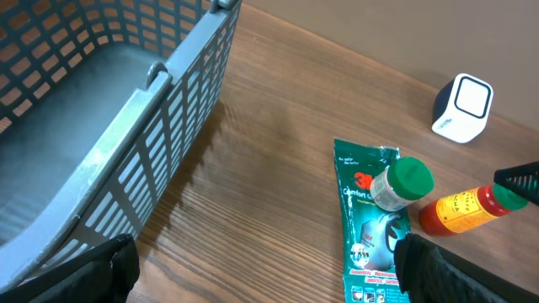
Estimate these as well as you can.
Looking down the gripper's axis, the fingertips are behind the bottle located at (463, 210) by 25.7 centimetres.
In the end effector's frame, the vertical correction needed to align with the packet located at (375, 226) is 23.6 centimetres down.
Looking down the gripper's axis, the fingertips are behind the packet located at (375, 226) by 27.9 centimetres.
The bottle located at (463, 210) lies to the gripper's right.
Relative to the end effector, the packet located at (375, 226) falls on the right.
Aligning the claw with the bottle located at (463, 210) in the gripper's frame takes 29.0 centimetres right and 18.7 centimetres down.
